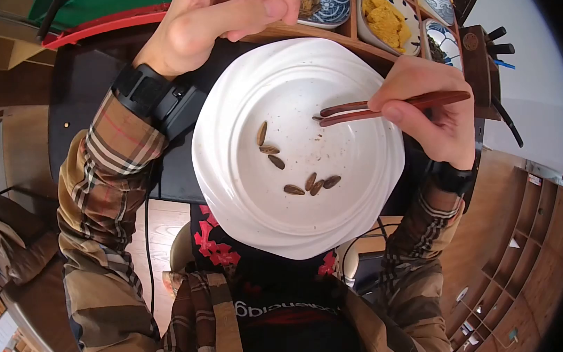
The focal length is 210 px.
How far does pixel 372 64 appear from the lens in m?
0.185

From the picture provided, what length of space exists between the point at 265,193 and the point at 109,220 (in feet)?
0.563

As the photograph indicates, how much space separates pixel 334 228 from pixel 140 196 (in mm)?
207

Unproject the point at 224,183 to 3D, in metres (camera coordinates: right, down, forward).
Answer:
(-0.050, 0.006, 0.184)

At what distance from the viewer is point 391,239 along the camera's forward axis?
0.326 metres

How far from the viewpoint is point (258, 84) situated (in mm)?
168

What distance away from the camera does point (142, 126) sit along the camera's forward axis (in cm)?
13.9

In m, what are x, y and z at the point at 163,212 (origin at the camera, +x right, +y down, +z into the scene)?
(-0.588, 0.183, 0.942)

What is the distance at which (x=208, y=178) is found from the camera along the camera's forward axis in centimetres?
18.1

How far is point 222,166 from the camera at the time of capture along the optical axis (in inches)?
7.08

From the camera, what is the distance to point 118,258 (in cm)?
16.6

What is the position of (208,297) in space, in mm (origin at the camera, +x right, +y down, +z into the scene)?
(-96, 169, 248)

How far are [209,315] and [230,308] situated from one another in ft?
0.096

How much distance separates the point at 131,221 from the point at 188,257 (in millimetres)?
322

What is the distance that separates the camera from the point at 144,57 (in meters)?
0.113

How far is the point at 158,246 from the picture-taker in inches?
38.98
